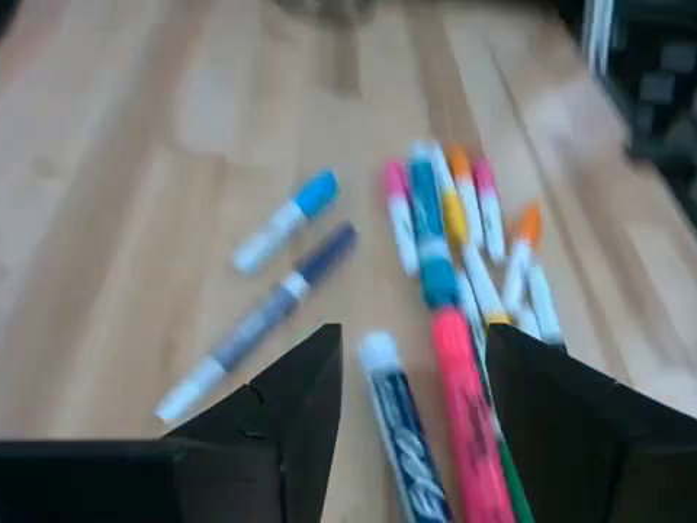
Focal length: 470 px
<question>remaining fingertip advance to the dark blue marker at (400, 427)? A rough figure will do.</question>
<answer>6cm</answer>
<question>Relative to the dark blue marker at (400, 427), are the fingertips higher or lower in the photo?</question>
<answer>higher</answer>
